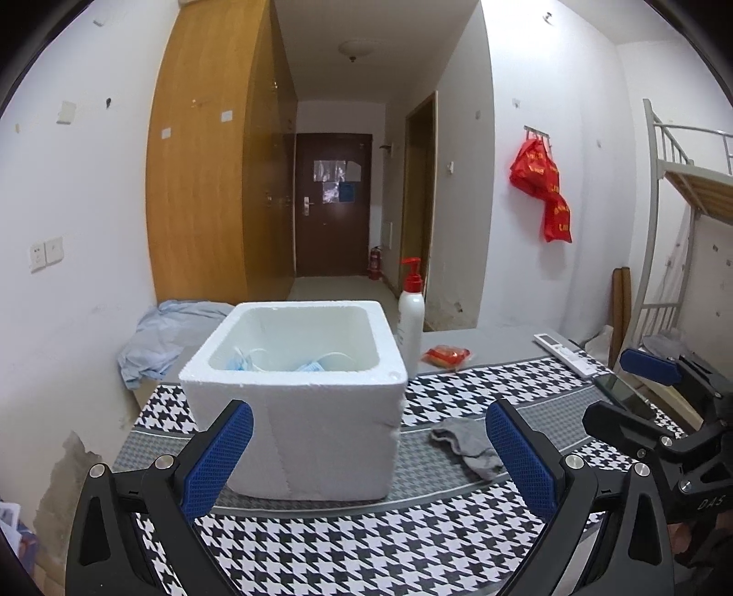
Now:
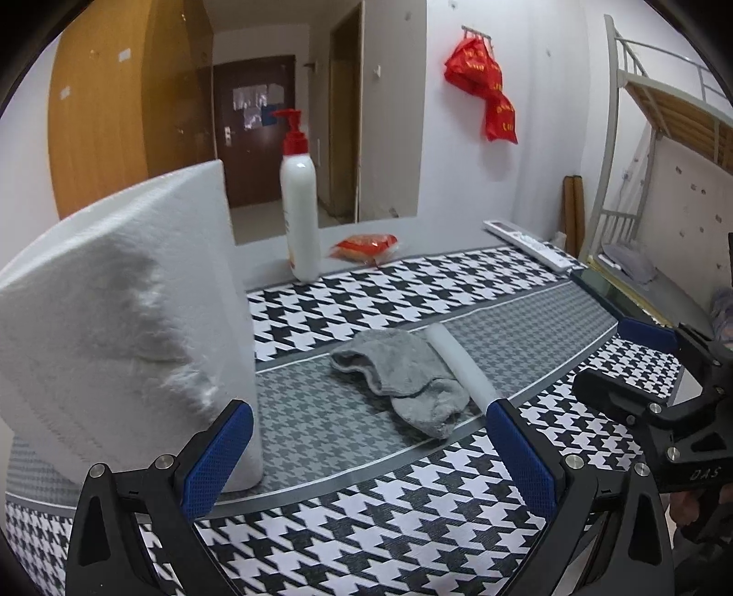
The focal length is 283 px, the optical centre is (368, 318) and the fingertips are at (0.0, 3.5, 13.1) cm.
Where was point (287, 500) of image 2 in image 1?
[401, 506]
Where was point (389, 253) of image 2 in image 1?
[464, 363]
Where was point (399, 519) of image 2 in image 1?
[462, 518]
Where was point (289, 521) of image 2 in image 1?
[402, 517]
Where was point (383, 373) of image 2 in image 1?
[461, 443]
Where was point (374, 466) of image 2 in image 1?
[451, 491]
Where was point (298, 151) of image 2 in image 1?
[415, 290]
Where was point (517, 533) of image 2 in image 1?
[525, 534]
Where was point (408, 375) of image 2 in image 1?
[474, 445]
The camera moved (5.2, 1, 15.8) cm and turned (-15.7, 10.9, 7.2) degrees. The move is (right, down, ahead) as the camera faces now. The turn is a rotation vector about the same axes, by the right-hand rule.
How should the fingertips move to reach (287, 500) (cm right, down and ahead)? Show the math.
Same point in image 1: (401, 506)
Lens distortion: too large to triangulate
Estimated depth ≈ 13.8 cm
Right of the camera ≈ -4.9 cm
Down from the camera ≈ 10.8 cm
From the fingertips = (right, down, depth) − fingertips = (-4.9, 10.8, 13.8) − (0.0, 3.5, 13.1) = (-4.9, 7.3, 0.7) cm
Between the fingers? no
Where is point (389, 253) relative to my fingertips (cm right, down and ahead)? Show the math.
Same point in image 1: (464, 363)
Lens distortion: too large to triangulate
Estimated depth ≈ 36.6 cm
Right of the camera ≈ 2.7 cm
Down from the camera ≈ -8.6 cm
From the fingertips = (right, down, depth) − fingertips = (2.7, -8.6, 36.6) − (0.0, 3.5, 13.1) = (2.7, -12.1, 23.5) cm
Between the fingers? no
